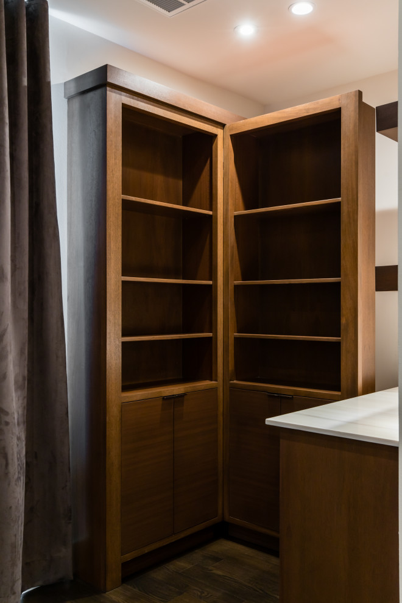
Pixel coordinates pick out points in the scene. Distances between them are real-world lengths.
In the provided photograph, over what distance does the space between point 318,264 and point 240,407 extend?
951 mm

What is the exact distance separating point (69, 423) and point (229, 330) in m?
1.02

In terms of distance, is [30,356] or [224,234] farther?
[224,234]

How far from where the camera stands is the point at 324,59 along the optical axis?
3064 millimetres

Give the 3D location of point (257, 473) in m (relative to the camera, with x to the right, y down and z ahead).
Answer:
(0.31, 0.94, 2.93)

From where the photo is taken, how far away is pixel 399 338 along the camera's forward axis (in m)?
0.81

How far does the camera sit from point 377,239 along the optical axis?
127 inches

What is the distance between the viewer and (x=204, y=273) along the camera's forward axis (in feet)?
10.4

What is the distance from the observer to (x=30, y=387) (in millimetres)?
2496

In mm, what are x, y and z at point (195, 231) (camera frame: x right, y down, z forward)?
(-31, -424, 3230)

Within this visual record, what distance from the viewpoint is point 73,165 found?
268cm

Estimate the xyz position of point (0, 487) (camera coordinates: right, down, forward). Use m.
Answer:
(-0.82, 0.76, 2.18)

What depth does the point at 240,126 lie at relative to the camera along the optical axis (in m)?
3.11

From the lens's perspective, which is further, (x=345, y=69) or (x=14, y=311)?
(x=345, y=69)

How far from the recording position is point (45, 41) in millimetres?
2453

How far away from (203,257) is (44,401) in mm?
1237

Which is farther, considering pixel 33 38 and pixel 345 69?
pixel 345 69

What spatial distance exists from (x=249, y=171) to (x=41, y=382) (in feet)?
5.81

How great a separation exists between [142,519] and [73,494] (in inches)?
14.1

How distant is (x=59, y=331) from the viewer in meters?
2.53

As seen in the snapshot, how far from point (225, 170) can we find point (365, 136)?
820mm
